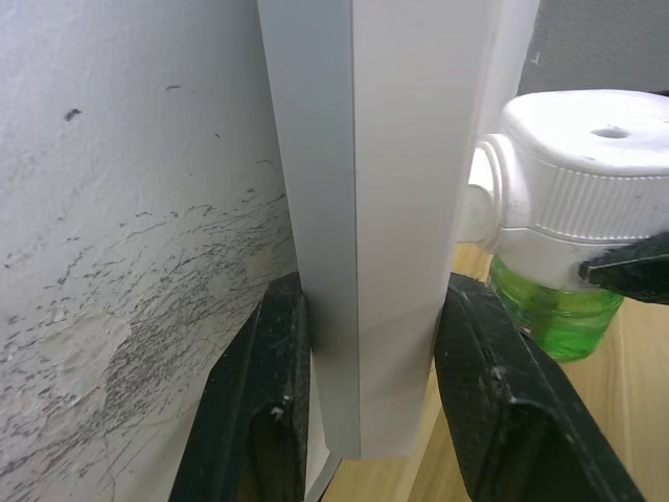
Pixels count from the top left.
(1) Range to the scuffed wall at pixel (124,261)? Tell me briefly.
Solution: The scuffed wall at pixel (124,261) appears at a camera distance of 7.6 centimeters.
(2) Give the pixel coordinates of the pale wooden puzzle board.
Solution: I can't see the pale wooden puzzle board here.
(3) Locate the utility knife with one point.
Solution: I can't spot any utility knife.
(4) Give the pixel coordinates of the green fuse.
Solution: I don't see a green fuse.
